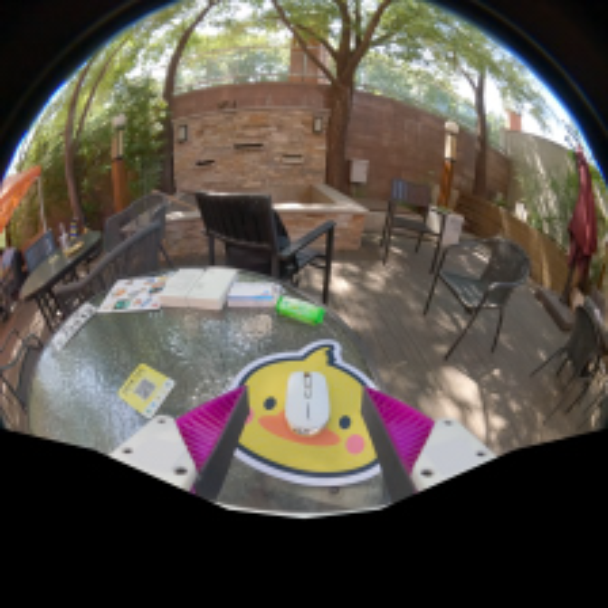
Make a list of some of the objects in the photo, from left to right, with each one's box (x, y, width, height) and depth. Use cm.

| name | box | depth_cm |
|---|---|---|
| black patio chair | [54, 223, 109, 95] | 74.8 |
| colorful printed paper | [98, 274, 70, 38] | 48.4 |
| black patio chair | [103, 193, 71, 76] | 161.9 |
| yellow QR code card | [119, 364, 55, 54] | 29.0 |
| open white book | [160, 269, 79, 40] | 47.3 |
| black patio chair | [195, 193, 142, 111] | 95.2 |
| yellow duck mouse pad | [233, 339, 147, 147] | 24.8 |
| green bottle | [277, 296, 49, 30] | 44.7 |
| white computer mouse | [285, 372, 46, 65] | 27.8 |
| black patio chair | [380, 179, 65, 90] | 222.7 |

